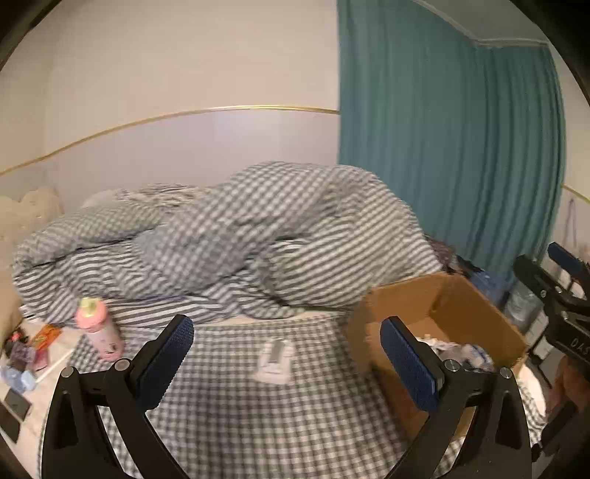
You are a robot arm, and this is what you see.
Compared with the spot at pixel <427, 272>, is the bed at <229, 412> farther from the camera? No
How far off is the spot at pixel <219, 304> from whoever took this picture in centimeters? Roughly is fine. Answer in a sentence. Relative to the camera, the spot at pixel <219, 304> sits at a depth of 51cm.
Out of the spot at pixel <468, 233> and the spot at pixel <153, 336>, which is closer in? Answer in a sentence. Of the spot at pixel <468, 233> and the spot at pixel <153, 336>, the shallower in depth is the spot at pixel <153, 336>.
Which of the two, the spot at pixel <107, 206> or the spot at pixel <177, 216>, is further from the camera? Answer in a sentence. Between the spot at pixel <177, 216> and the spot at pixel <107, 206>, the one that lies farther from the camera is the spot at pixel <107, 206>.
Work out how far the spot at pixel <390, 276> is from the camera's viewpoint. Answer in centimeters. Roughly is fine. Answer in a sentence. From the viewpoint of this photo, the spot at pixel <390, 276> is 54cm away.
